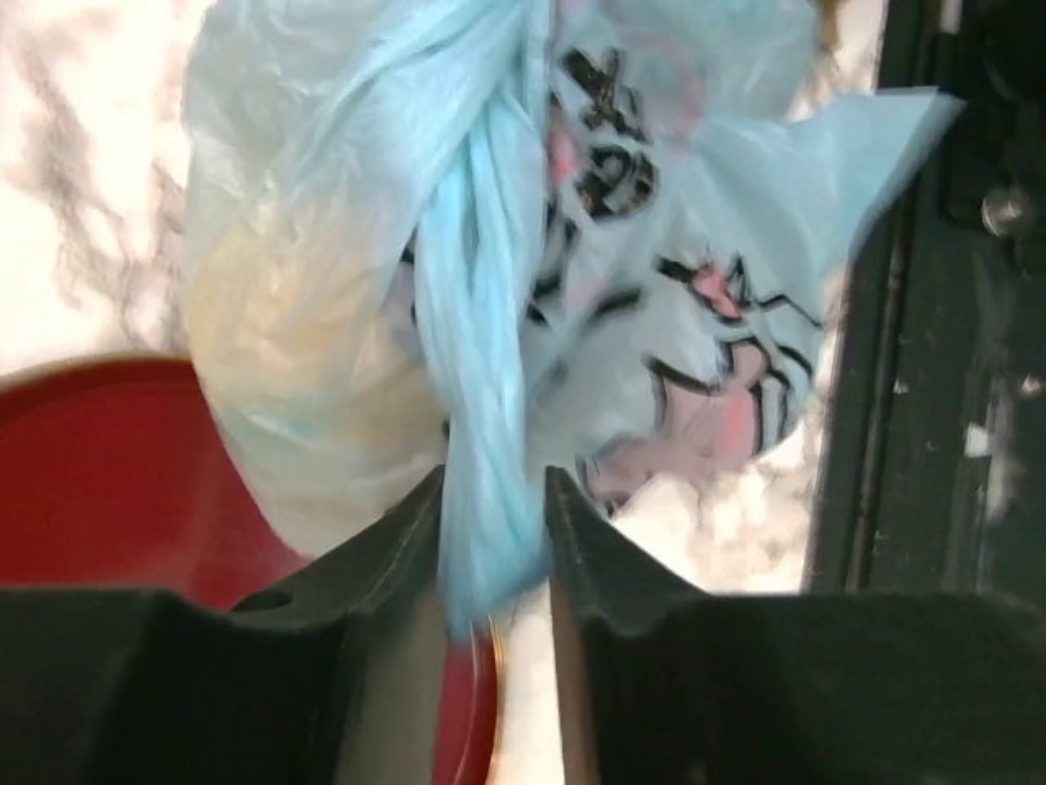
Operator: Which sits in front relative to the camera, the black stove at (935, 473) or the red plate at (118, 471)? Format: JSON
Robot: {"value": "red plate"}
